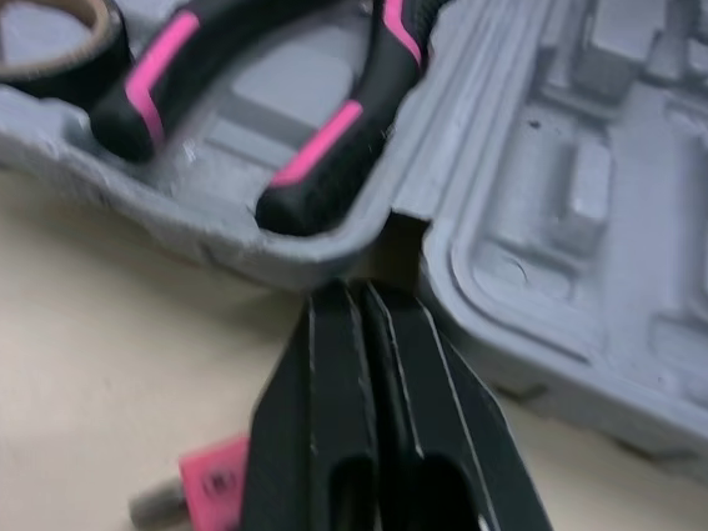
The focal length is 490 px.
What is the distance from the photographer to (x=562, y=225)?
0.349 feet

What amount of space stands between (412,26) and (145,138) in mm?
67

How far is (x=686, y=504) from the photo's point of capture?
3.62 inches

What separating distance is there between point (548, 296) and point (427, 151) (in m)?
0.036

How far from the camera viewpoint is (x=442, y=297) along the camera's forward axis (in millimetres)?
78

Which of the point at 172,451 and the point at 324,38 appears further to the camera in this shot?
the point at 324,38

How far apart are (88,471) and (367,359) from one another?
2.22 inches

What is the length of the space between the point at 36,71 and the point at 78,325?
5.2 cm

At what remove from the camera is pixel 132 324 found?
0.098 metres

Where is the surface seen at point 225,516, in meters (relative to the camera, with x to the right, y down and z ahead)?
(-0.021, 0.041, 0.078)

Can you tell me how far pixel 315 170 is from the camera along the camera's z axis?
0.091 metres

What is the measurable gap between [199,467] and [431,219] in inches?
2.35

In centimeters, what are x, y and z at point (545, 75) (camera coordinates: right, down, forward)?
(4.9, -4.9, 12.7)

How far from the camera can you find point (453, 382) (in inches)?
2.49

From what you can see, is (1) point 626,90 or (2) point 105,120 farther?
(1) point 626,90

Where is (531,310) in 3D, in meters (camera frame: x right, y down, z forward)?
(0.030, 0.008, 0.083)

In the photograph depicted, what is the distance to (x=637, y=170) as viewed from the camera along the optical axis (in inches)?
4.82

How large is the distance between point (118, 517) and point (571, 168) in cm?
12.0

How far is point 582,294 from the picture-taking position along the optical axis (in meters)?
0.101

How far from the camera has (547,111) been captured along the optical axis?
0.126 meters
